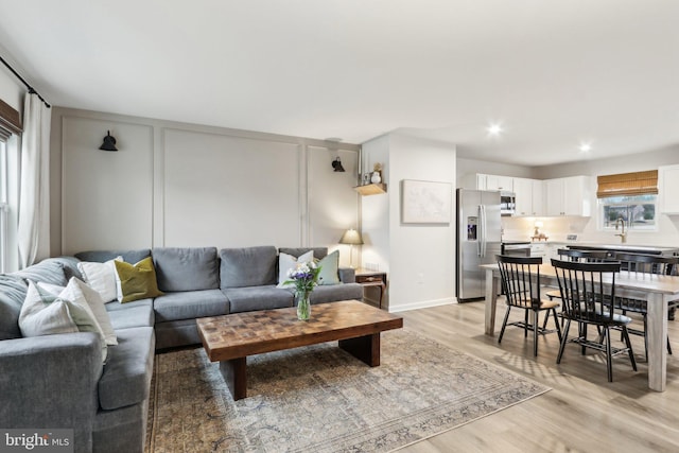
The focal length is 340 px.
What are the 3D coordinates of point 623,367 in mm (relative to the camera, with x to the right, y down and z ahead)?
(2424, 1205, 2883)

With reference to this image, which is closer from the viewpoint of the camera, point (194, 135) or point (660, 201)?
point (194, 135)

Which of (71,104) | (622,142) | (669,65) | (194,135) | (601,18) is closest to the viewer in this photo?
(601,18)

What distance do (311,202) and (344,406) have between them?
3.24 meters

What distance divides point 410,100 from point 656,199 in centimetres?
535

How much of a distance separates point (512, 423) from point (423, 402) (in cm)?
54

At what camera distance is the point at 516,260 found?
3.18m

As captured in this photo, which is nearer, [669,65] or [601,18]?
[601,18]

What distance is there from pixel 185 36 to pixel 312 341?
7.67 ft

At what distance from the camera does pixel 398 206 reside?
16.0 ft

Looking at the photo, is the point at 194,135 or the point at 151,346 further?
the point at 194,135

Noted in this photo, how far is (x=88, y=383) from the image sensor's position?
1583 millimetres

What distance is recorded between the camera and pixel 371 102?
11.7 feet

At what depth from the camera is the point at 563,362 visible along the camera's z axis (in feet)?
9.84

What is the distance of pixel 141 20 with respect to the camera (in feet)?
6.98

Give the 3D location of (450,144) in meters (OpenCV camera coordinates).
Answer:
(1.74, -1.28, 5.30)

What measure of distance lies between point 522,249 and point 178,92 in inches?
230

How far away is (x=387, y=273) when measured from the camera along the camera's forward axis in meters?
4.75

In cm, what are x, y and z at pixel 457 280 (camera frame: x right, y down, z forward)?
(189, 86, 539)

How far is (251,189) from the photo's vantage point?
15.3ft

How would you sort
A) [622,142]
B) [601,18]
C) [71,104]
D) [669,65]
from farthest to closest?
[622,142]
[71,104]
[669,65]
[601,18]

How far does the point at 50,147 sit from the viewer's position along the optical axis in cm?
369

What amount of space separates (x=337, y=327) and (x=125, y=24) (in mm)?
2547
